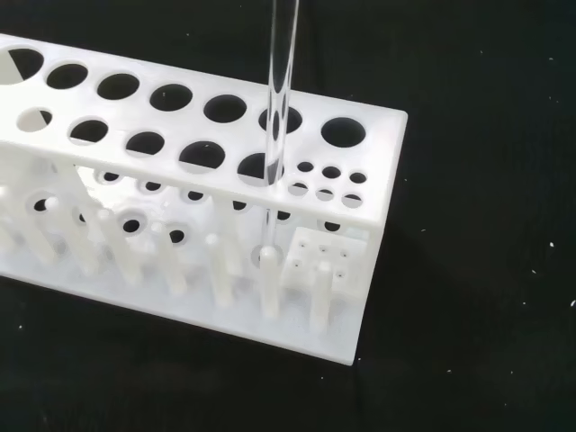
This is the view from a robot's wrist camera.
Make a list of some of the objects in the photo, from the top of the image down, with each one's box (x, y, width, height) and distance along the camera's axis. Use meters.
clear glass rod: [262, 0, 37, 246]; 0.179 m
white test tube rack: [0, 35, 407, 329]; 0.351 m

